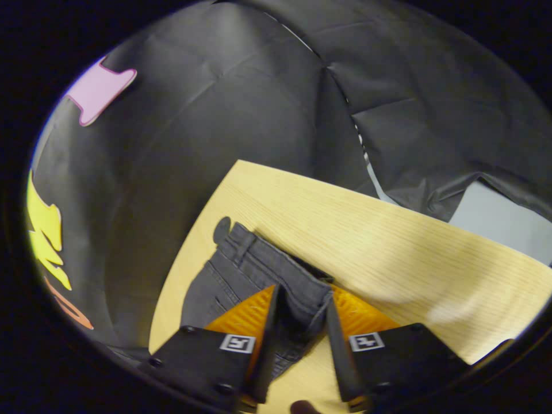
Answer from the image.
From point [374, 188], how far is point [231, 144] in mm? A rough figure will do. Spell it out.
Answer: Seven hundred thirteen millimetres.
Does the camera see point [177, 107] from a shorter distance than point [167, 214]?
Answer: Yes.
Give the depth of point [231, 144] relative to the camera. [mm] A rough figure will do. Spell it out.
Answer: Four hundred seventeen millimetres.
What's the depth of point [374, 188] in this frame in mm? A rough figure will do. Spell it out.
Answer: Eight hundred thirteen millimetres.
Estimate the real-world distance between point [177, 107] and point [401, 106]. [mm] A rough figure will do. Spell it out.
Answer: Six hundred fifty-four millimetres.
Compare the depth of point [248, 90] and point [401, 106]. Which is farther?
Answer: Point [401, 106].
